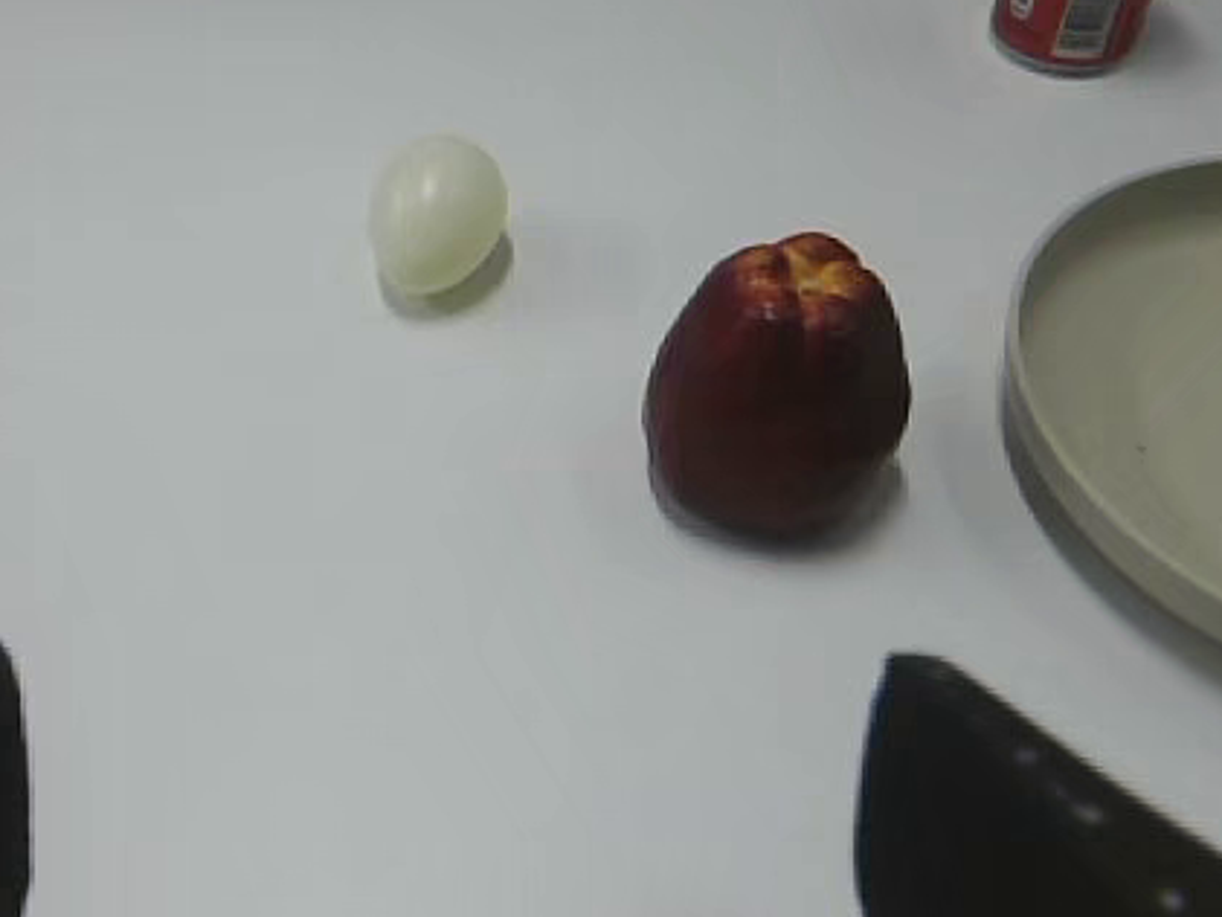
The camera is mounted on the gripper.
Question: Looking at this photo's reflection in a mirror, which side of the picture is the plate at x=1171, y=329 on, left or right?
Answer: left

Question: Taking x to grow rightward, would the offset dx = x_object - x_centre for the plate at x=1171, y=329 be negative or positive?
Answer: positive

